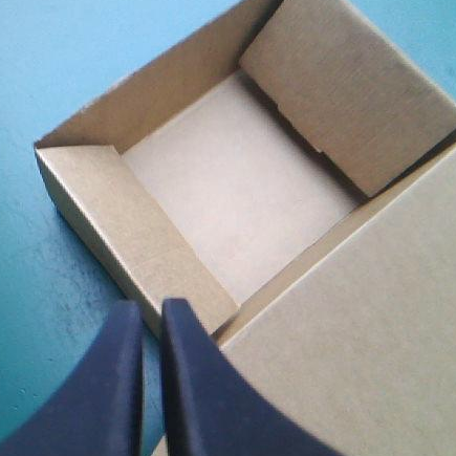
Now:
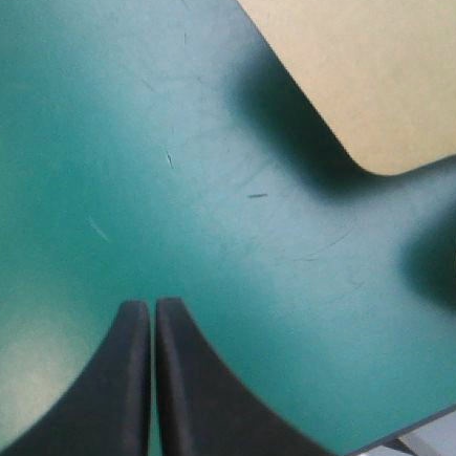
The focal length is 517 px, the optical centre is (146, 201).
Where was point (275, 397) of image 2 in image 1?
out of view
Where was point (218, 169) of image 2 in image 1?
out of view
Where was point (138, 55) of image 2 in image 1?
out of view
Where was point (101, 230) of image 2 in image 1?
out of view
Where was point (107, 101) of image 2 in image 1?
out of view
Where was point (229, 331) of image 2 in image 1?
out of view
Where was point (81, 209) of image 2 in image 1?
out of view
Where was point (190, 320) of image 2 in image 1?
on the gripper
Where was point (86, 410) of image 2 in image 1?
on the gripper
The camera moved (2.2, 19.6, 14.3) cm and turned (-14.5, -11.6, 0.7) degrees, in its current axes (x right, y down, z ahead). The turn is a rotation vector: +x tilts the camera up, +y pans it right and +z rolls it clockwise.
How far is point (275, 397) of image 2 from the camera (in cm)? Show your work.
Match in image 1: out of view, so can't triangulate
Estimated depth ≈ 25.6 cm
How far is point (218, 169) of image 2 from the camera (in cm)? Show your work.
Match in image 1: out of view, so can't triangulate
Estimated depth ≈ 27.9 cm
